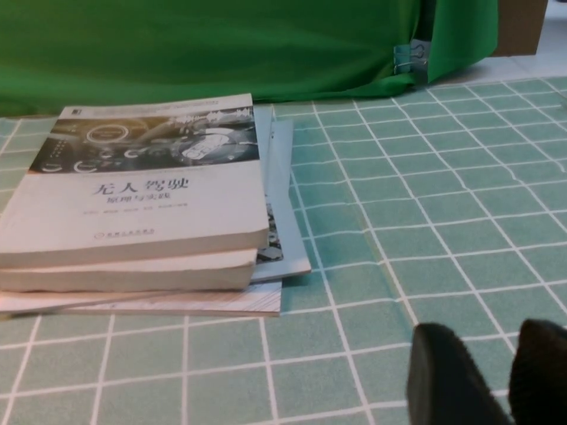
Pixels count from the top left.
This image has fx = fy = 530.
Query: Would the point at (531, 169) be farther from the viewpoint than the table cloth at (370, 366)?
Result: yep
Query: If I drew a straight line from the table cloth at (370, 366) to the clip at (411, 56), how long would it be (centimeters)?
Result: That's roughly 38.7 centimeters.
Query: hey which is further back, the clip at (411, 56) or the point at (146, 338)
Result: The clip at (411, 56) is deeper.
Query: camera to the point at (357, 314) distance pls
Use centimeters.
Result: It's roughly 32.4 centimeters from the lens.
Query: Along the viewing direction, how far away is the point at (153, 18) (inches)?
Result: Close to 21.6 inches.
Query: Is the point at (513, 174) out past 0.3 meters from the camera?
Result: yep
